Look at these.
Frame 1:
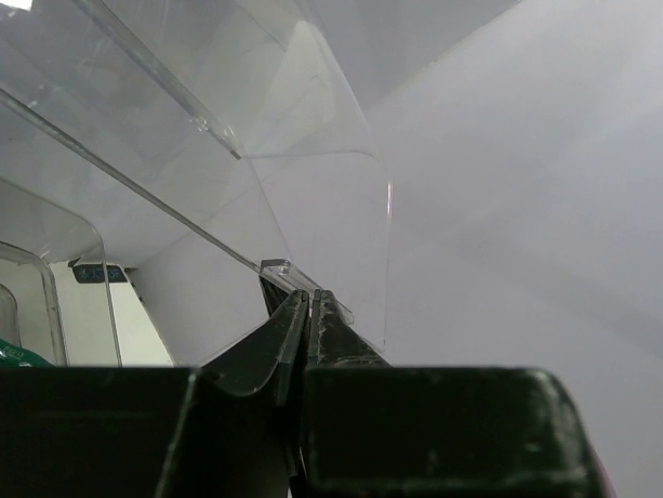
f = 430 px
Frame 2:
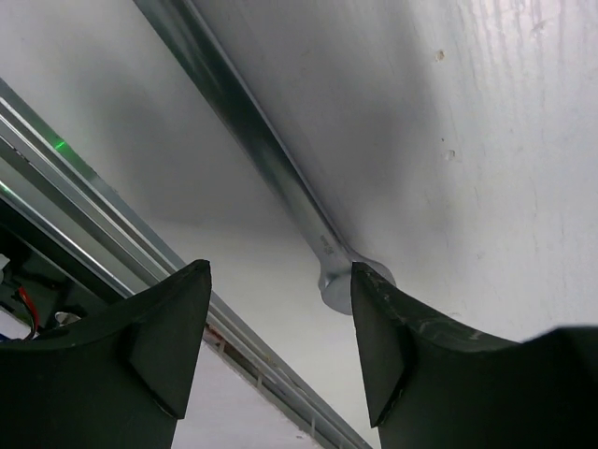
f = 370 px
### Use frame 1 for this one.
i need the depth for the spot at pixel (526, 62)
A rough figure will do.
roughly 688 mm

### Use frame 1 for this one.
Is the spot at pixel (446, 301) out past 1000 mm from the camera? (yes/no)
no

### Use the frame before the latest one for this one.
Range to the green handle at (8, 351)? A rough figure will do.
roughly 276 mm

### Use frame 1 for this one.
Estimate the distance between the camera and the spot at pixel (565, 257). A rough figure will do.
roughly 625 mm

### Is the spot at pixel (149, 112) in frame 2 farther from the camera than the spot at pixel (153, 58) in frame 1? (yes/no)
no

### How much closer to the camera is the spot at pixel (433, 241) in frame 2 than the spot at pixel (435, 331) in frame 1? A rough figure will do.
503 mm

